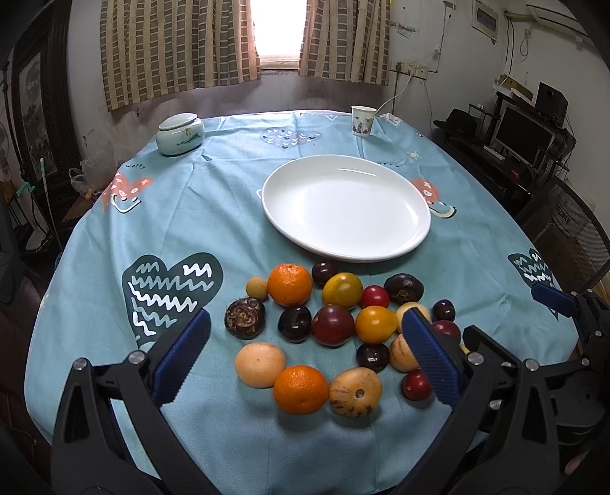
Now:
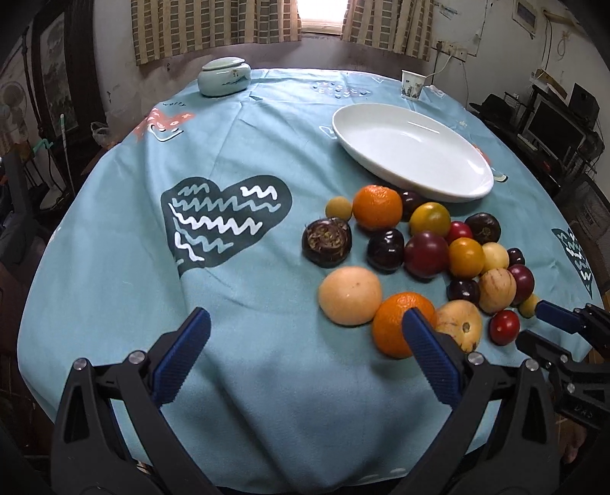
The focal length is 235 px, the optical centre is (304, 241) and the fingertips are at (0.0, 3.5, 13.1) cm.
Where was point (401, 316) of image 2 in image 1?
[287, 387]
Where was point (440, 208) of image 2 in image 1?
[352, 278]
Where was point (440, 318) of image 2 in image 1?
[334, 386]
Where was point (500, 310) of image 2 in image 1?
[412, 370]
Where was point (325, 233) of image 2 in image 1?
[240, 314]
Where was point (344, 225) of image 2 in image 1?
[257, 304]
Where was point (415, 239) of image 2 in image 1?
[319, 314]
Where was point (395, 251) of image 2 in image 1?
[299, 327]
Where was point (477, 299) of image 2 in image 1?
[386, 361]
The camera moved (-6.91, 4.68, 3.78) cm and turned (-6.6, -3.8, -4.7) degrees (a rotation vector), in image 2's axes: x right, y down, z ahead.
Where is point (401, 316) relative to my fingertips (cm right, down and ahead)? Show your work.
Same point in image 1: (287, 387)
Lens distortion: too large to triangulate
Depth by eye ≈ 12.9 cm
Right of the camera ≈ 5.8 cm
Down from the camera ≈ 4.5 cm
Offset = (right, down, depth) − fingertips = (5.8, 4.5, 12.9) − (0.0, 3.5, 13.1) = (5.8, 1.0, -0.2) cm
If I closed now, would that point be between the fingertips? no
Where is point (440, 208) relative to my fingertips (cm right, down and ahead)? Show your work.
Same point in image 1: (352, 278)
Lens distortion: too large to triangulate
Depth by eye ≈ 19.4 cm
Right of the camera ≈ 12.9 cm
Down from the camera ≈ -3.1 cm
Offset = (right, down, depth) − fingertips = (12.9, -3.1, 19.4) − (0.0, 3.5, 13.1) = (12.9, -6.6, 6.3) cm
If I closed now, would that point be between the fingertips? no
